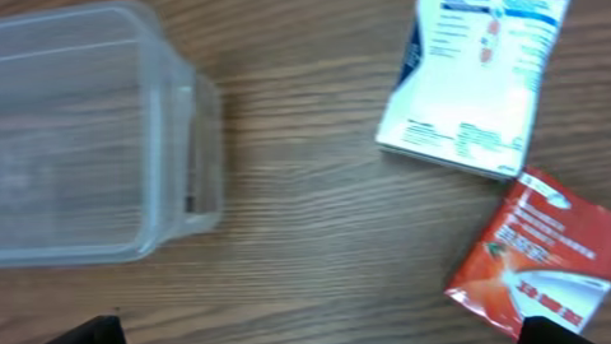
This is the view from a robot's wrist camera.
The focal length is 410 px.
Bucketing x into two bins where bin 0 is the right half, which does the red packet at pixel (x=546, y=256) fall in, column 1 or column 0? column 0
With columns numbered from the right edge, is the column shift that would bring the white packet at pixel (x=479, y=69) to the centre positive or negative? positive
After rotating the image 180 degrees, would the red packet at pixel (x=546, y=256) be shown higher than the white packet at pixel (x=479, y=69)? yes
